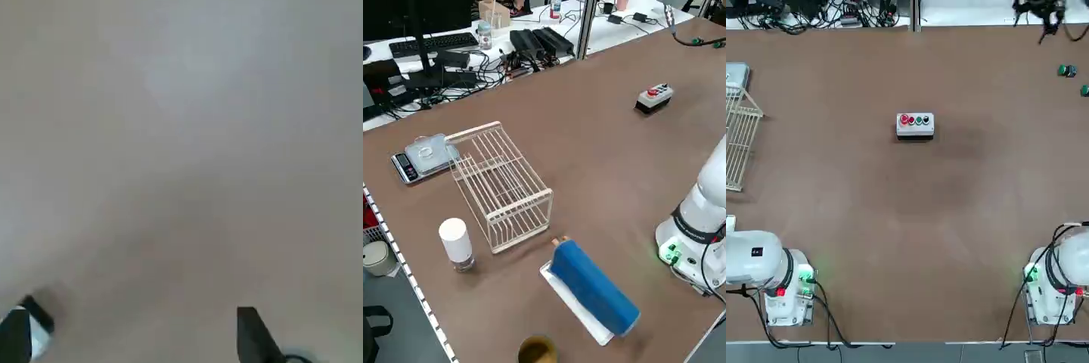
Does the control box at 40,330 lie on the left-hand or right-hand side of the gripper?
Left.
